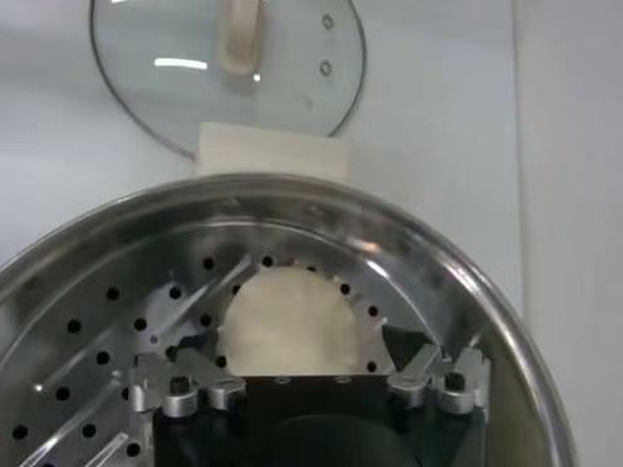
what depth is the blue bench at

Blue bench not visible

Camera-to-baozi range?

0.249 metres

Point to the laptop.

Can't see any laptop

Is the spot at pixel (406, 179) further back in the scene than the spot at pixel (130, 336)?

Yes

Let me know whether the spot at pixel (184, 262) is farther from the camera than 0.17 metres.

Yes

